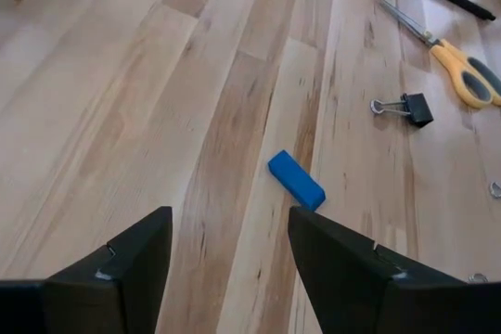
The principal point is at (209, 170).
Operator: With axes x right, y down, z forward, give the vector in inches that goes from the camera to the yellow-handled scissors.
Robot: 12.4, -4.0, 13.7
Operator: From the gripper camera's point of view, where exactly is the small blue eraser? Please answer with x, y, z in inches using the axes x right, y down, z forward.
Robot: 2.9, 0.6, 9.1
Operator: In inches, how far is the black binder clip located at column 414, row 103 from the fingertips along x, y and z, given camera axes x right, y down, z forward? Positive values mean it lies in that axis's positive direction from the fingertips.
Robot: 7.7, -3.3, 7.4
